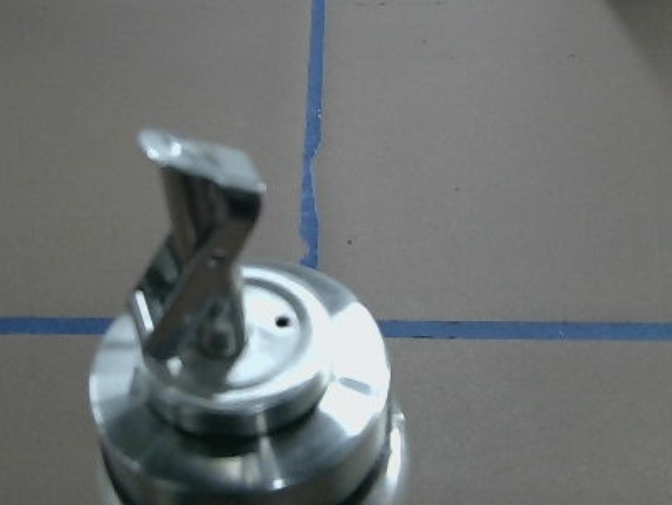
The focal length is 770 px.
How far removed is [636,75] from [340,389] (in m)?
0.455

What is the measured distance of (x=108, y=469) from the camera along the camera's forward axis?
0.419 ft

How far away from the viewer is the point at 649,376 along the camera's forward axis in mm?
336

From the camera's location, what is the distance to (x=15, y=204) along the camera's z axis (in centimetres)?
41.2

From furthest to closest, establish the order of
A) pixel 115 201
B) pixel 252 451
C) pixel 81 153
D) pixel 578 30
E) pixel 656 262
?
pixel 578 30 → pixel 81 153 → pixel 115 201 → pixel 656 262 → pixel 252 451

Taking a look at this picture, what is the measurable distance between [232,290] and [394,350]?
0.234m

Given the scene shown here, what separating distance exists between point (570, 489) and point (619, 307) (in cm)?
10.3

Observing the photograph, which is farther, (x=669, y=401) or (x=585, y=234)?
(x=585, y=234)

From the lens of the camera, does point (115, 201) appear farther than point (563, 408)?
Yes

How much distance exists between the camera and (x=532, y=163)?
1.457 ft

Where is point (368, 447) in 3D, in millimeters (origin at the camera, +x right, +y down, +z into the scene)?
(5, 32, 126)

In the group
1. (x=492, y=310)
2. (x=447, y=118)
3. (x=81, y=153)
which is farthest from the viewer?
(x=447, y=118)

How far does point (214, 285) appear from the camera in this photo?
11.2 cm

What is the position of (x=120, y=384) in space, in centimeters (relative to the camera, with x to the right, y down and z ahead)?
(-3.6, 2.2, 12.7)

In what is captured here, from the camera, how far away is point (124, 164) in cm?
43.9

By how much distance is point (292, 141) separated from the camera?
0.457 meters

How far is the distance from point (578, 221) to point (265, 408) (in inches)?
12.74

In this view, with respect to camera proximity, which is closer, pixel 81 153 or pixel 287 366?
pixel 287 366

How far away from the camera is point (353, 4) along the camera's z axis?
0.586 meters

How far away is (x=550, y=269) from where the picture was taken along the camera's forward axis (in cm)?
38.2

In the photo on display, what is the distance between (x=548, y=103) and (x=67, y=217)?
0.983ft

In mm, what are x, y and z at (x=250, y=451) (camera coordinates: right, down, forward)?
(-13, 31, 119)

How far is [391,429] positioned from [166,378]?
0.043 metres
